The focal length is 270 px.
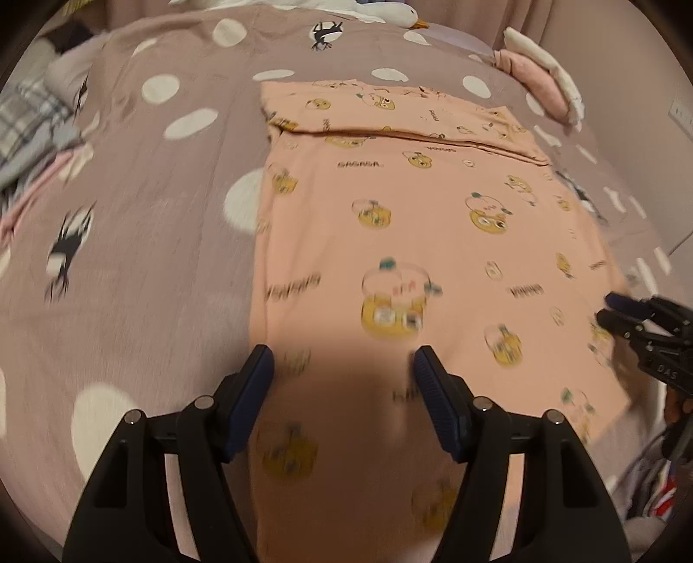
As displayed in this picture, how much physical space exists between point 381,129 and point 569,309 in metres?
0.22

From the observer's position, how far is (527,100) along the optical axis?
40.9 centimetres

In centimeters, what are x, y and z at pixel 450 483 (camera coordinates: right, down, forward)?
(4.7, 9.2, 8.9)

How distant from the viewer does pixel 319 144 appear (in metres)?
0.21

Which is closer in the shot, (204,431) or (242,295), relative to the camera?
(204,431)

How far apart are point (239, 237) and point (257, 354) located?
0.08 meters

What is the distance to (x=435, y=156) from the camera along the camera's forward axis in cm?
21.8

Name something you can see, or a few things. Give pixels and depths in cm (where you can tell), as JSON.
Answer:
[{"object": "mauve cover", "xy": [151, 216], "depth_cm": 15.3}, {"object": "band", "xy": [390, 113]}, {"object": "peach garment", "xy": [390, 195], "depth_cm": 17.9}]

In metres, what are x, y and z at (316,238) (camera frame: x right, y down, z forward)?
(-0.018, -0.026, 0.152)

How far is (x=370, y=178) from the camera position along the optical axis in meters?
0.19

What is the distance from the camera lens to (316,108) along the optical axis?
0.740 ft

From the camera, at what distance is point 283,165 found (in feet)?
0.59

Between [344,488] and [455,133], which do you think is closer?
[344,488]

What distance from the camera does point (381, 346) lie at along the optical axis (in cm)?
12.3

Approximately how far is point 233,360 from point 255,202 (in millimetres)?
106

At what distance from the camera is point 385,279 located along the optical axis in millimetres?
142

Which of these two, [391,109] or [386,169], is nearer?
[386,169]

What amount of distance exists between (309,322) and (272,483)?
77 millimetres
